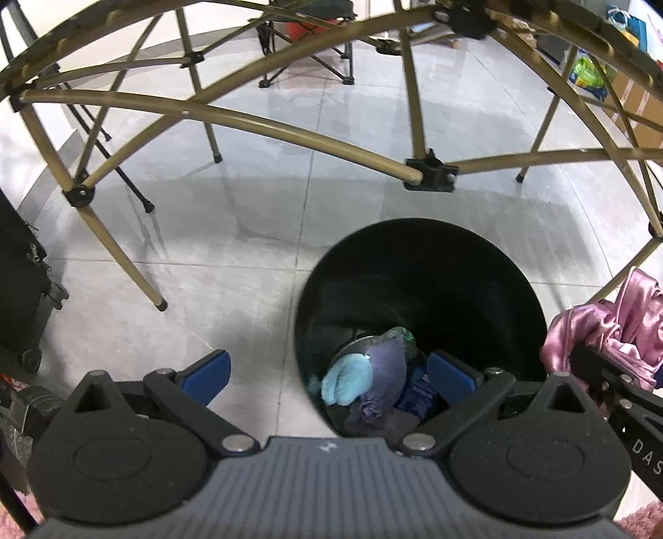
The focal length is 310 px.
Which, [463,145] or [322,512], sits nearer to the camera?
[322,512]

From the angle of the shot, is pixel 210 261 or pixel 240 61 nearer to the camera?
pixel 210 261

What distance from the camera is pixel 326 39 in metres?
0.157

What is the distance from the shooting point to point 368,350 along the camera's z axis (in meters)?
0.423

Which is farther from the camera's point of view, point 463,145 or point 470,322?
point 463,145

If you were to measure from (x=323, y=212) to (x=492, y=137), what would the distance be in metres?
0.630

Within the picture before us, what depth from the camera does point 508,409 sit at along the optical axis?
0.267ft

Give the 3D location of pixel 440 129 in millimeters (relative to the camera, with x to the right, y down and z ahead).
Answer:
(327, -439, 801)

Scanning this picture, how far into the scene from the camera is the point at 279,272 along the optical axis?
55.6 centimetres

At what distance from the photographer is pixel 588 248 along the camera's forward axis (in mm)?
592

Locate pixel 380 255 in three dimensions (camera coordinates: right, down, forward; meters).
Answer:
(0.049, -0.022, 0.299)

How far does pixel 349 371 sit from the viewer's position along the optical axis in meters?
0.393

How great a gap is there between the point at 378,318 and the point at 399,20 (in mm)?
348

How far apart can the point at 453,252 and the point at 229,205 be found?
51.2 cm

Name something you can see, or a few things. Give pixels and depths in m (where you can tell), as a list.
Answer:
- black round trash bin [418, 265]: 0.318 m
- black case [20, 281]
- purple cloth [389, 357]: 0.411 m
- blue wrapper [418, 394]: 0.411 m

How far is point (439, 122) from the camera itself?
82.5 cm

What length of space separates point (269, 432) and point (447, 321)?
0.981 feet

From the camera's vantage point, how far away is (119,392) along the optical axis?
7.2 centimetres
